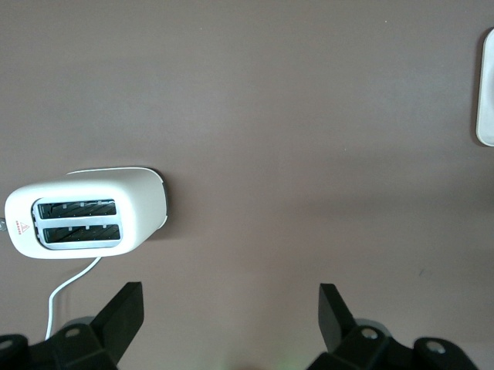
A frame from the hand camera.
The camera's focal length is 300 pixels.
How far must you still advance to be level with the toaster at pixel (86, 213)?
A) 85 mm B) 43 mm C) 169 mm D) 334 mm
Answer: D
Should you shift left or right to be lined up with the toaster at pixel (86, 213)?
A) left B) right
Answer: A
